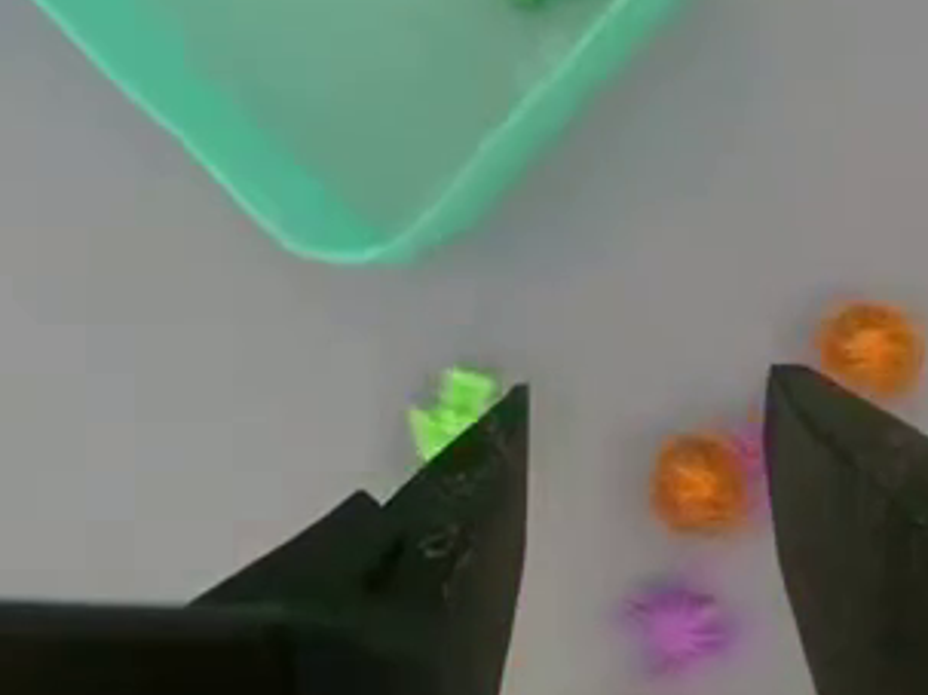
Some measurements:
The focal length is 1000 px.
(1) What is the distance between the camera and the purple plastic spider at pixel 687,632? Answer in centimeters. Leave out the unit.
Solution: 22.6
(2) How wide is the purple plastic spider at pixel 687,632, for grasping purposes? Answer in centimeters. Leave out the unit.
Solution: 1.9
